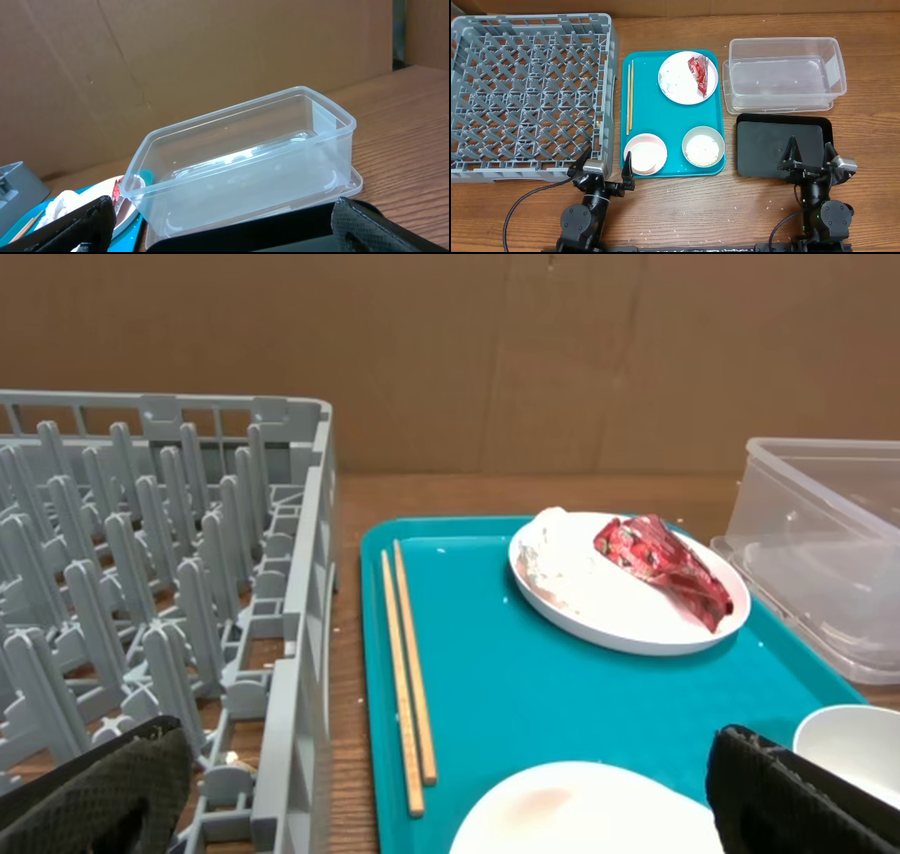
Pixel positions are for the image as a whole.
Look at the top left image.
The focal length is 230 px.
### Work out how far the spot at pixel (89, 96) is from the camera's viewpoint.
[A] 99.6 cm
[B] 172.8 cm
[C] 33.1 cm
[D] 57.4 cm
[D]

### Depth check: is the cardboard wall seen at (175, 57) in front of the spot at pixel (446, 176) from the camera's point of view?
[A] Yes
[B] No
[B]

### Depth reading at the spot at pixel (296, 73)?
[A] 59.5 cm
[B] 40.2 cm
[C] 88.0 cm
[A]

